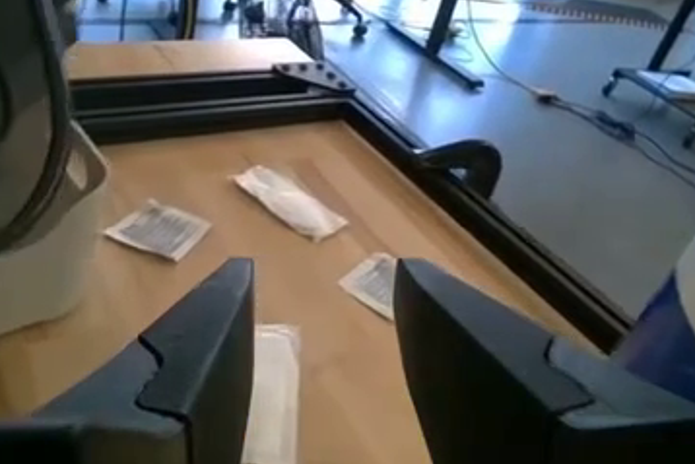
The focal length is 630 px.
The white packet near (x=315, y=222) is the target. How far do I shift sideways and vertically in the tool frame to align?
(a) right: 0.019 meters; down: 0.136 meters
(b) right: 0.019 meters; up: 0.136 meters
a
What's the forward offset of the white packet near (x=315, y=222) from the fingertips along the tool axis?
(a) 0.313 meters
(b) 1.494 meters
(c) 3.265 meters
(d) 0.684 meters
a
